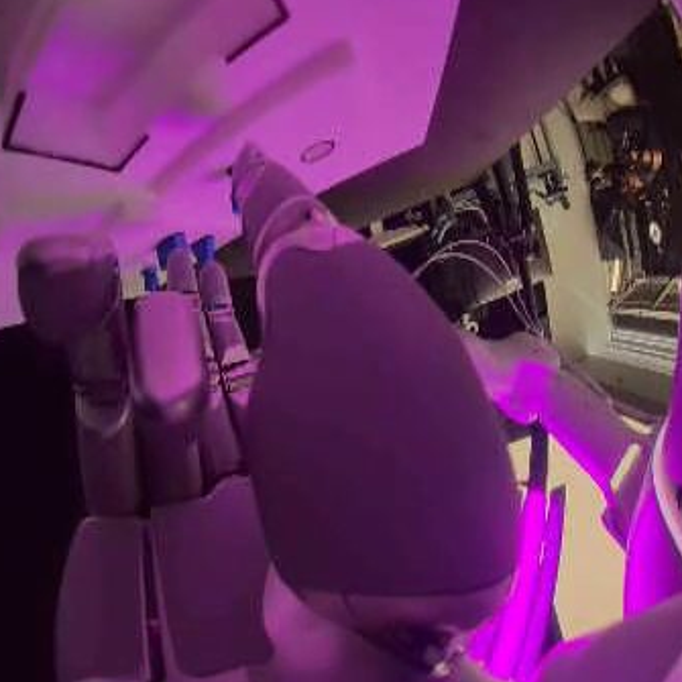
**What depth would a depth sensor at the camera report for the spot at x=367, y=167, in cm? Reply in plain English.**
That's 23.5 cm.

**Give an estimate of the distance between the spot at x=147, y=247 and the spot at x=473, y=163. (Unit: cm) Reply in plain English.**
roughly 46.7 cm

**Which is at less depth: the spot at x=202, y=249 or the spot at x=516, y=174? Reply in plain English.**
It's the spot at x=202, y=249.

